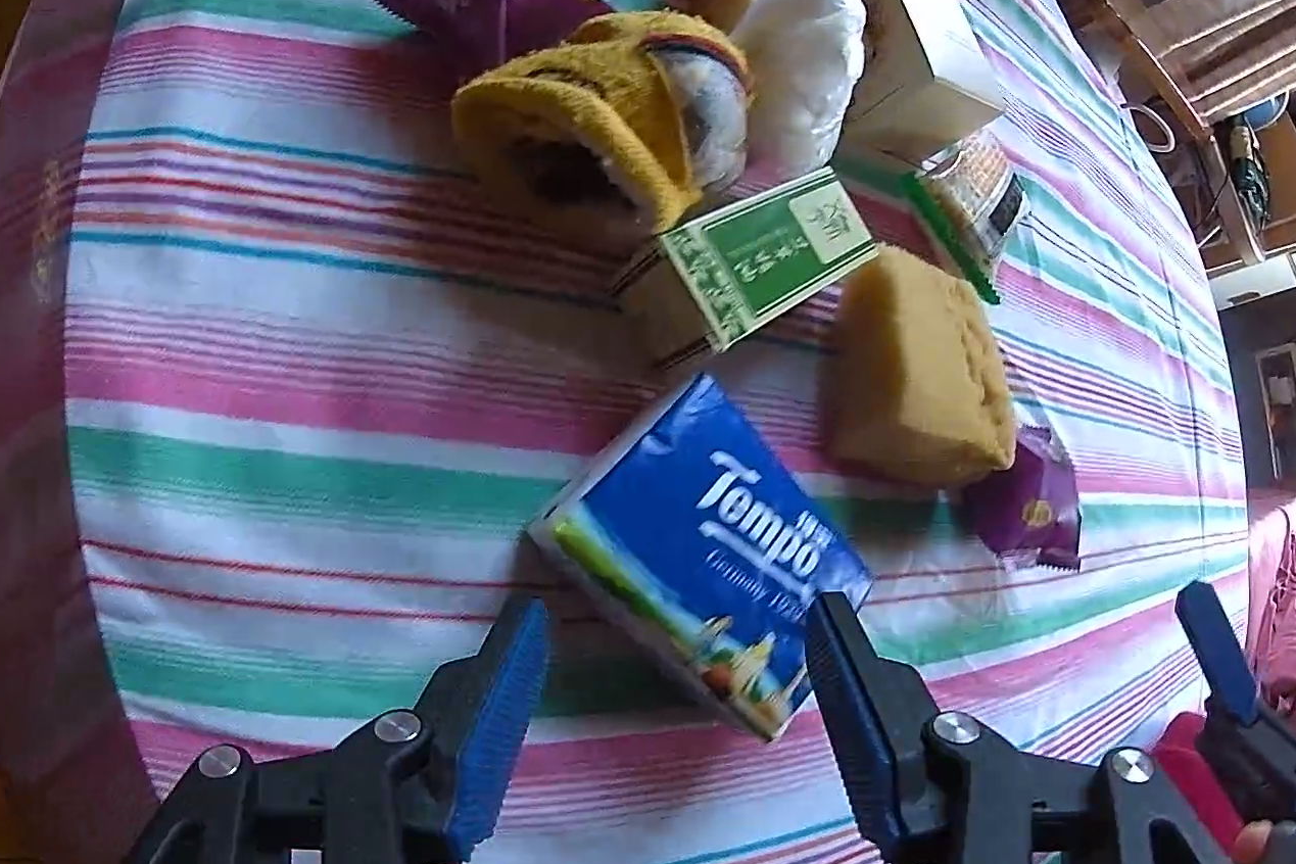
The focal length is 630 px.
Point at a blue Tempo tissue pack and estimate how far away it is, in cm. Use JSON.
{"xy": [713, 542], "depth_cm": 13.3}
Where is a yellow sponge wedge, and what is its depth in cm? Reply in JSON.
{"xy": [920, 374], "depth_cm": 16.5}
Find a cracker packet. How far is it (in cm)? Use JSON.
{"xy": [973, 199], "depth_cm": 21.5}
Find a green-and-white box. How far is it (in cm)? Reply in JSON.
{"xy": [757, 262], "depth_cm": 15.0}
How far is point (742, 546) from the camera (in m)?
0.136
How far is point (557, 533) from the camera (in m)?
0.121
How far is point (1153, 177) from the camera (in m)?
0.453
